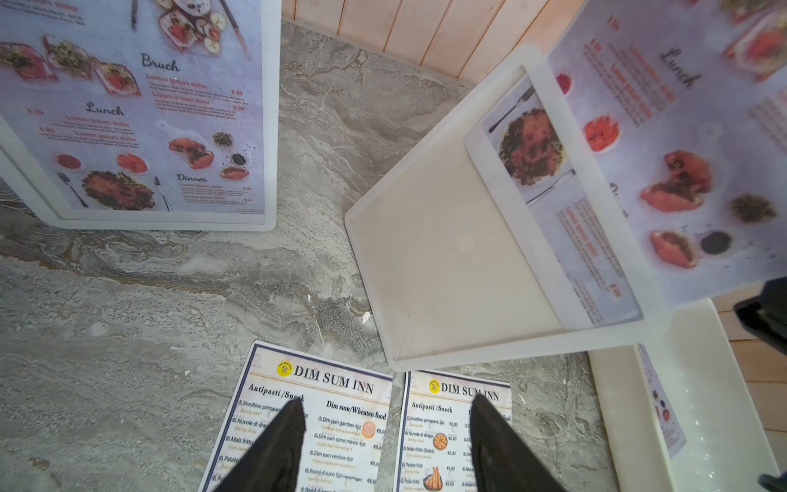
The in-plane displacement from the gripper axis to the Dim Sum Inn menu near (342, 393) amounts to 4.1 cm left and 14.0 cm down.
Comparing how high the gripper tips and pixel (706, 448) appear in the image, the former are higher.
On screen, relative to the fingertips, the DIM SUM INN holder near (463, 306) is higher.
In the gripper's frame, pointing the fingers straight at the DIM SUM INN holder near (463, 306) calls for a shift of 5.8 cm right and 4.2 cm down.
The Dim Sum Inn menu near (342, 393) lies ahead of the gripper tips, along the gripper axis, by 11.3 cm.
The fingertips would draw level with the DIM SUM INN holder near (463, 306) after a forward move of 10.7 cm.
